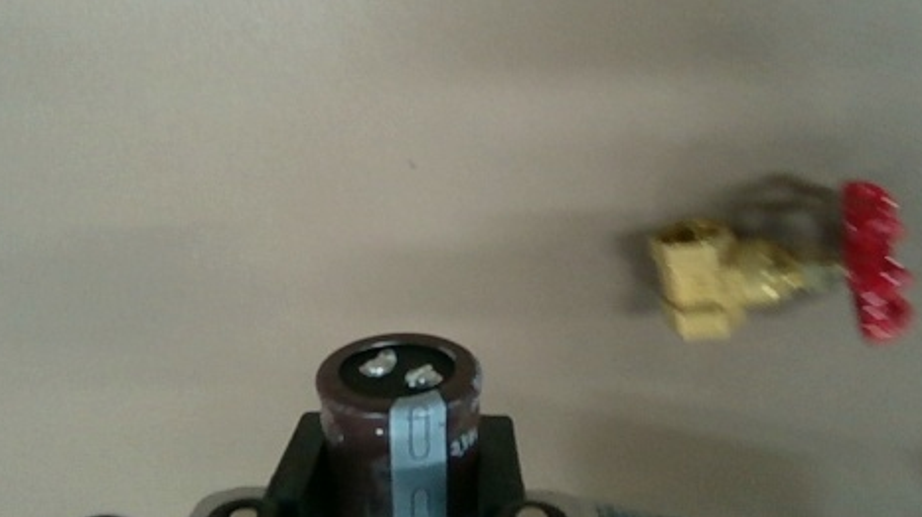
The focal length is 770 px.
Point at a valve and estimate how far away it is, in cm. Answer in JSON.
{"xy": [719, 275], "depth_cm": 24.7}
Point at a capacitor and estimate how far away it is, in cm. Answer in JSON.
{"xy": [399, 395], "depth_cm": 13.1}
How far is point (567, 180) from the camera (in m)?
0.267
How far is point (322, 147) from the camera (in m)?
0.270
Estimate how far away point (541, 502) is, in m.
0.130
